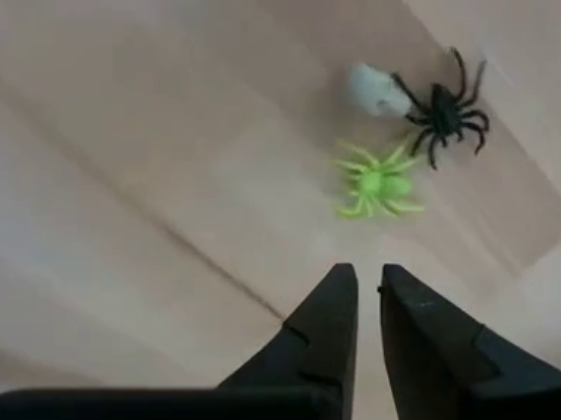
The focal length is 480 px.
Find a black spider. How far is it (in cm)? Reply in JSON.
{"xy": [444, 117], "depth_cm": 13.6}
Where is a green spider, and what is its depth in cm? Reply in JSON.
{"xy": [380, 183], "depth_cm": 14.3}
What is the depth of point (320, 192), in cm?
14.4
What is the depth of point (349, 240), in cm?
15.2
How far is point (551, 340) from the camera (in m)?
0.18
